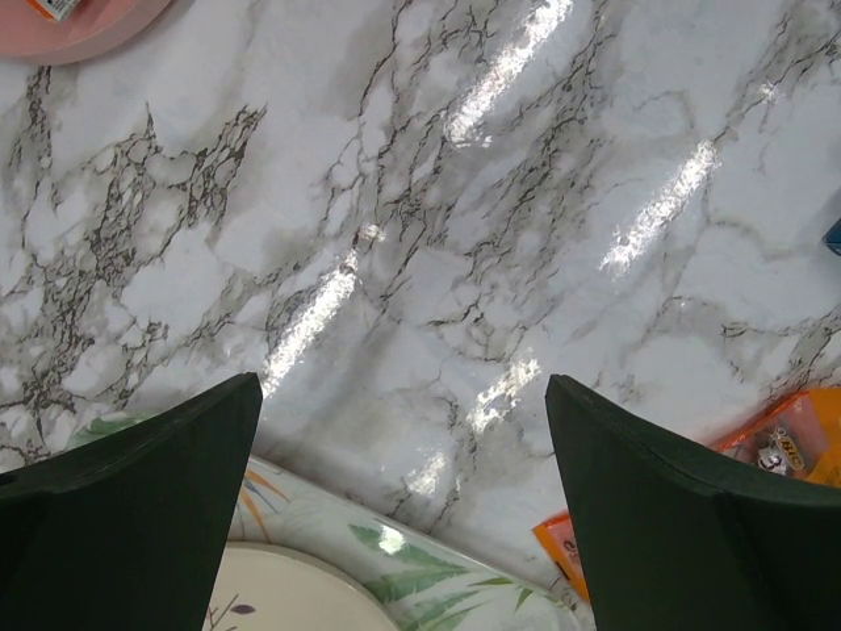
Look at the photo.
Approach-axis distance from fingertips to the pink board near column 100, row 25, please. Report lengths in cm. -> 15.4
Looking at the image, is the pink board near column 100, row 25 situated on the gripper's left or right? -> left
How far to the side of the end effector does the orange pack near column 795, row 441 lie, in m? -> right by 0.197
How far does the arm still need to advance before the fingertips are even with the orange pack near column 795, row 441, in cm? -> 3.9
